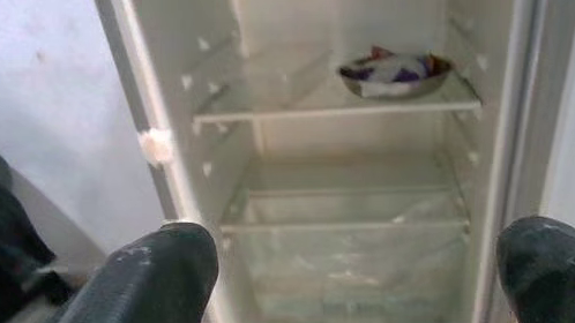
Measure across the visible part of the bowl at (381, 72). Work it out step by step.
Physical span ≈ 15.3 cm
Edges: (337, 72), (449, 72)
Span in the image = 449 − 337 = 112 px
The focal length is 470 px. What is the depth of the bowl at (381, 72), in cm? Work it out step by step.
Depth = focal length × physical span / span in the image = 470 × 15.3 / 112 = 64.2 cm
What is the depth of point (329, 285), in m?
0.81
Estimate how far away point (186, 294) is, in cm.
8.6
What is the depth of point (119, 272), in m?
0.07
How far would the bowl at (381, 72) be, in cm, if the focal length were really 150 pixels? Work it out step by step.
Depth = focal length × physical span / span in the image = 150 × 15.3 / 112 = 20.5 cm
